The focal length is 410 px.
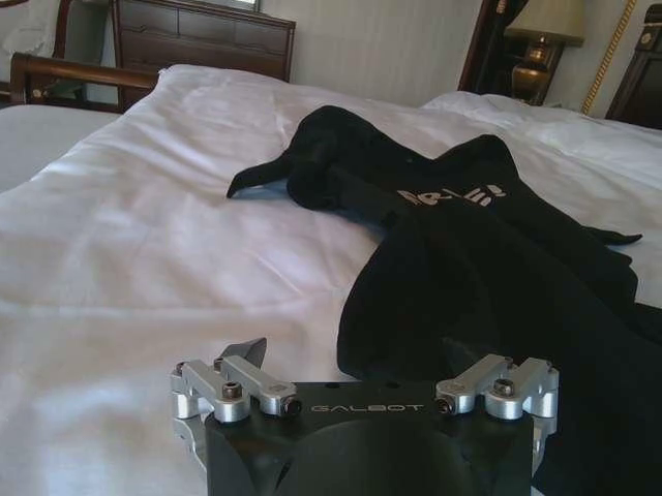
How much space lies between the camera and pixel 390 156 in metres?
0.59

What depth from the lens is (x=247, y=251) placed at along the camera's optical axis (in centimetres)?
33.0

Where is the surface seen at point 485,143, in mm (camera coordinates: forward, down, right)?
(610, -166, 230)

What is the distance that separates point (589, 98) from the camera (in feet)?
7.36

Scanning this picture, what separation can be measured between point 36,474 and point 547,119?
1.48 m

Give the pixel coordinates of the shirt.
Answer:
(487, 239)

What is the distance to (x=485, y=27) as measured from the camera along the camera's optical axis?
3.30 metres

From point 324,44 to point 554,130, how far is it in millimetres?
2601

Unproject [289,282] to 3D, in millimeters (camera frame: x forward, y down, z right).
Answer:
(300, 21, -32)

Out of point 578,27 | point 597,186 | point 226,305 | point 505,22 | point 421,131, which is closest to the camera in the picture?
point 226,305

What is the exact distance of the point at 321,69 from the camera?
3352 mm

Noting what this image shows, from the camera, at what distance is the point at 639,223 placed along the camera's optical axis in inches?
24.66

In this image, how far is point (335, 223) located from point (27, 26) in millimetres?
3111

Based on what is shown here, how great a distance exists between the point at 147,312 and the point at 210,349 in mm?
55

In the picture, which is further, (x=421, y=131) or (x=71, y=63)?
(x=71, y=63)

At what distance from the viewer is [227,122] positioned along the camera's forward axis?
76.5cm

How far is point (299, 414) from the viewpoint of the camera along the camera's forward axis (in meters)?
0.13

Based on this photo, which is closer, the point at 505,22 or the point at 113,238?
the point at 113,238
